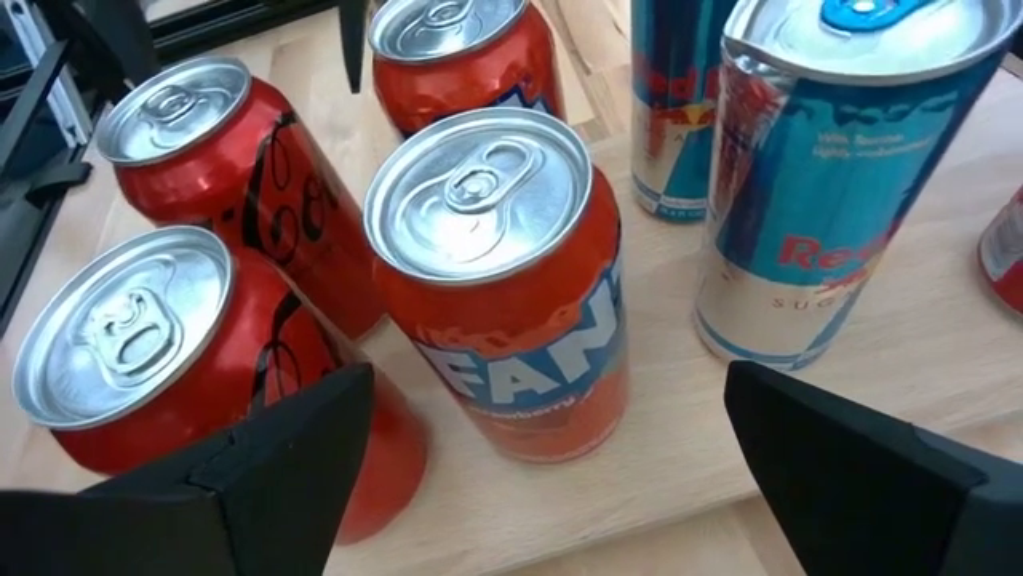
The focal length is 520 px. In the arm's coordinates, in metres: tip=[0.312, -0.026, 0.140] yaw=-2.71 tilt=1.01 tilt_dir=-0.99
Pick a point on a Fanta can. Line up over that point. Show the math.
Fanta can: at (499, 274)
Where the gripper would land: (597, 510)
Gap right in the picture ≈ -0.009 m
Gap up in the picture ≈ 0.019 m
Picture right, in the arm's axes = (cos(yaw), sin(yaw)) = (cos(-2.71), sin(-2.71)) = (-0.908, -0.418)
Picture up, in the arm's axes = (-sin(yaw), cos(yaw)) = (0.418, -0.908)
Move = gap right × picture right + gap up × picture up = -0.009 × (-0.908, -0.418) + 0.019 × (0.418, -0.908) = (0.016, -0.013) m
New position = tip + move = (0.312, -0.026) + (0.016, -0.013) = (0.328, -0.039) m
Length of the move = √(0.016² + (-0.013)²) = 0.021 m
Lined up to begin with (within 0.02 m)? 0.021 ≥ 0.02, so no
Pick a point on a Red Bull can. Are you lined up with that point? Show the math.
Red Bull can: at (839, 176)
Where the gripper would land: (597, 510)
Gap right in the picture ≈ 0.068 m
Gap up in the picture ≈ 0.039 m
Picture right, in the arm's axes = (cos(yaw), sin(yaw)) = (cos(-2.71), sin(-2.71)) = (-0.908, -0.418)
Picture up, in the arm's axes = (-sin(yaw), cos(yaw)) = (0.418, -0.908)
Move = gap right × picture right + gap up × picture up = 0.068 × (-0.908, -0.418) + 0.039 × (0.418, -0.908) = (-0.045, -0.064) m
New position = tip + move = (0.312, -0.026) + (-0.045, -0.064) = (0.267, -0.090) m
Length of the move = √((-0.045)² + (-0.064)²) = 0.078 m
Lined up (within 0.02 m)? 0.078 ≥ 0.02, so no
